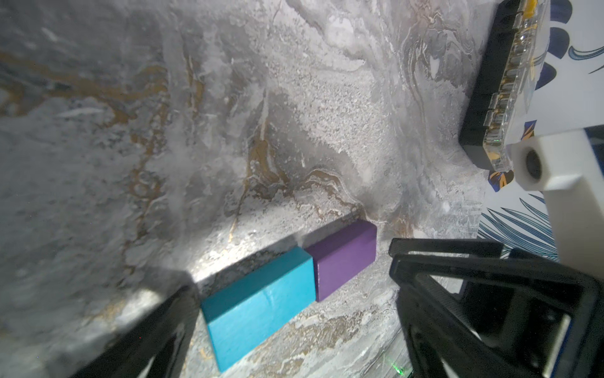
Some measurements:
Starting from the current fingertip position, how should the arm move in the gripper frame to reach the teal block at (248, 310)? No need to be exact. 1 in left, 0 in down, 0 in forward
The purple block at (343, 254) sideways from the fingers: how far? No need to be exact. 1 in right
